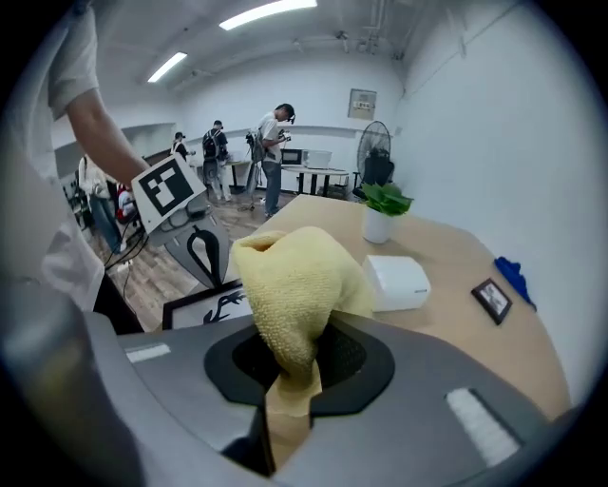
> Estimate depth: the spot at pixel [368, 142]. Use a full sentence.
Along the camera's viewing axis, the spot at pixel [368, 142] is 5.6 feet out.
> Find the distance between the spot at pixel [437, 262] and the camera. Use a full sentence.
From the viewpoint of this photo, the spot at pixel [437, 262] is 1.0 feet away.
> Which is nearer to us in this shot, the spot at pixel [332, 201] or the spot at pixel [351, 134]? Use a full sentence.
Weighing the spot at pixel [332, 201] against the spot at pixel [351, 134] for camera distance, the nearer is the spot at pixel [332, 201].
> Work out how far the spot at pixel [351, 134] is from the spot at pixel [339, 106]. Use a full sentence.
The spot at pixel [351, 134] and the spot at pixel [339, 106] are 2.0 feet apart.
